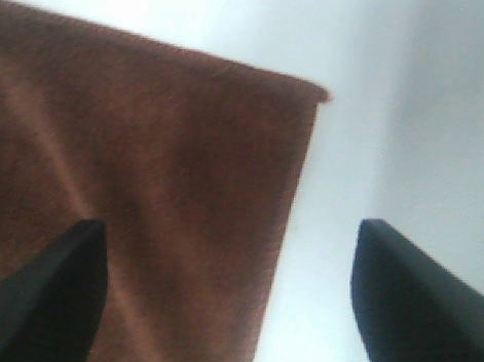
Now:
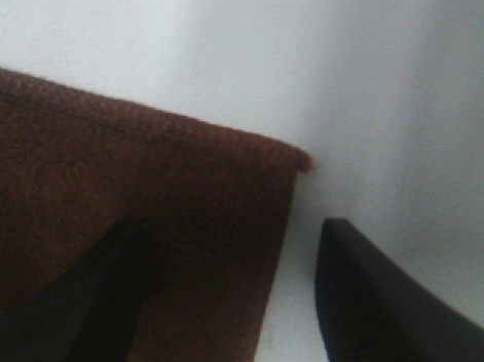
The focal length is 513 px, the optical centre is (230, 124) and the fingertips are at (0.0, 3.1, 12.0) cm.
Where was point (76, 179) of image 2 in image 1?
[161, 106]
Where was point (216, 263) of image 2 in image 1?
[259, 170]
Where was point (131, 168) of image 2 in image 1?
[199, 99]
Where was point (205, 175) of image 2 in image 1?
[252, 104]
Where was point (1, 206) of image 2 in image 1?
[110, 125]
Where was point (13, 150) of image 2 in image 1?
[119, 84]
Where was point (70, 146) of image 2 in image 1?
[158, 82]
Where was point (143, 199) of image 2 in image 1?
[207, 121]
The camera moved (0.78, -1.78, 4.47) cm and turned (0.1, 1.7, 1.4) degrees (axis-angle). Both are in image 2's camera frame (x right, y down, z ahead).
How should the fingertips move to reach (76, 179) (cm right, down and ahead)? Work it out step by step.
Match in image 1: (161, 106)
Lens distortion: small
Corrected for the turn = (161, 106) rotated by (-0.1, -1.7, -1.4) degrees = (145, 109)
Disparity in y = 109 - 179 = -70 px
Pixels from centre = 109 - 124 = -15 px
Depth = (focal length * move down - pixels from centre * move ahead) / disparity = (513 * (-1.78) - (-15) * 4.47) / (-70) = (-913.14 - (-67.05)) / (-70) = -846.09 / (-70) = 12.1 cm
Right of the camera = (x - centre x) * depth / focal length = (76 - 230) * 12.1 / 513 = -3.6 cm
Down from the camera = (y - centre y) * depth / focal length = (179 - 124) * 12.1 / 513 = 1.3 cm
From the fingertips = (right, down, depth) - fingertips = (-3.6, 1.3, 12.1) - (0.0, 3.1, 12.0) = (-3.6, -1.8, 0.1) cm
Would closing now pinch that exact spot? maybe
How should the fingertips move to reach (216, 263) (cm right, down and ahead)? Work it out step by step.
Match in image 1: (259, 170)
Lens distortion: small
Corrected for the turn = (259, 170) rotated by (-0.1, -1.7, -1.4) degrees = (245, 170)
Disparity in y = 170 - 263 = -93 px
Pixels from centre = 170 - 124 = 46 px
Depth = (focal length * move down - pixels from centre * move ahead) / disparity = (513 * (-1.78) - 46 * 4.47) / (-93) = (-913.14 - 205.62) / (-93) = -1118.76 / (-93) = 12.0 cm
Right of the camera = (x - centre x) * depth / focal length = (216 - 230) * 12.0 / 513 = -0.3 cm
Down from the camera = (y - centre y) * depth / focal length = (263 - 124) * 12.0 / 513 = 3.3 cm
From the fingertips = (right, down, depth) - fingertips = (-0.3, 3.3, 12.0) - (0.0, 3.1, 12.0) = (-0.3, 0.2, 0.0) cm
Would closing now pinch that exact spot? yes
